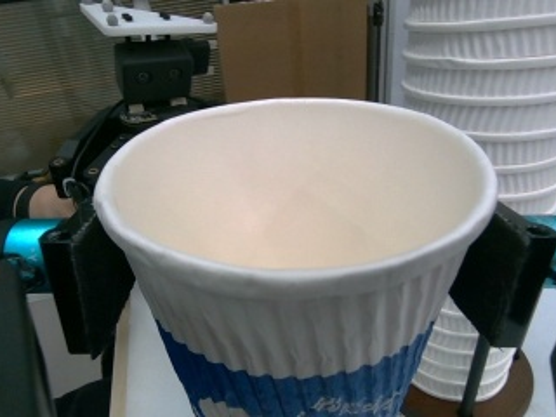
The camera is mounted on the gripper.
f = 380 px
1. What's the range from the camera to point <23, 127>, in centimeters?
211.4 centimeters.
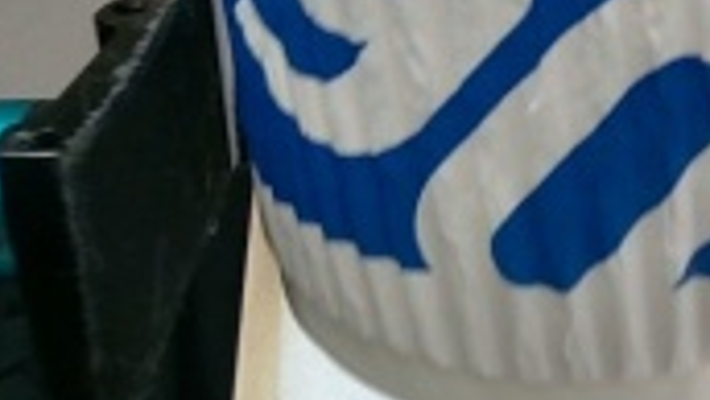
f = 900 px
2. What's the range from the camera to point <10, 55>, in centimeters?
138.9 centimeters.
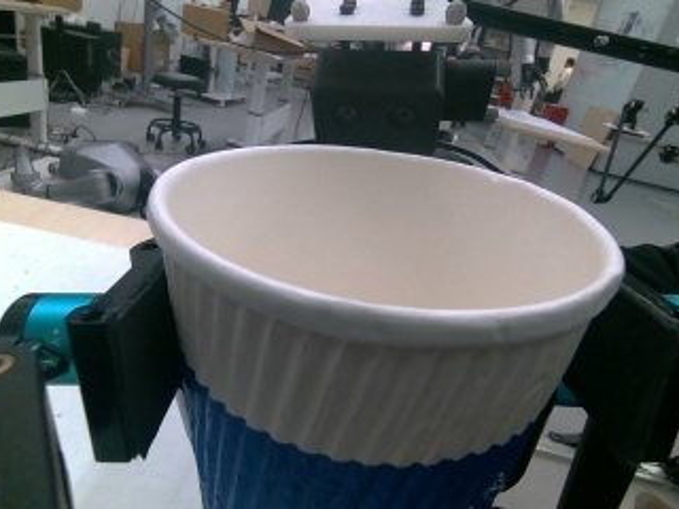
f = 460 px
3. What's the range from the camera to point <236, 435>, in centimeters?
6.8 centimeters.
